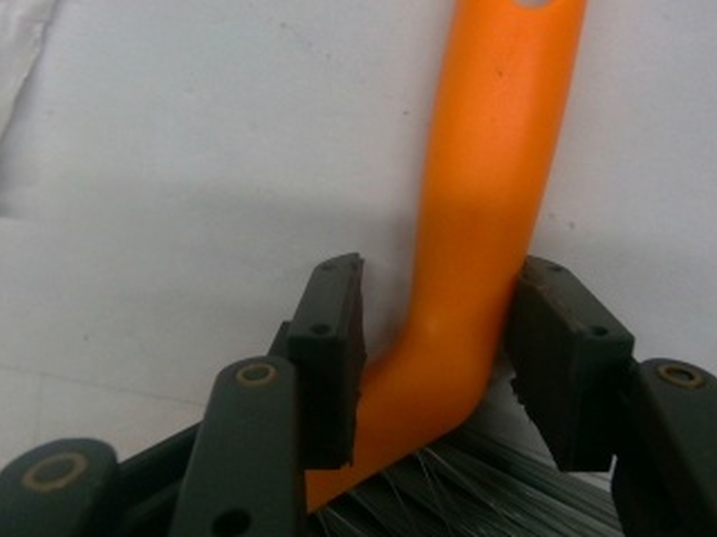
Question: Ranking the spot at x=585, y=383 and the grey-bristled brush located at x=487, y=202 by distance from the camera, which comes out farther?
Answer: The grey-bristled brush located at x=487, y=202

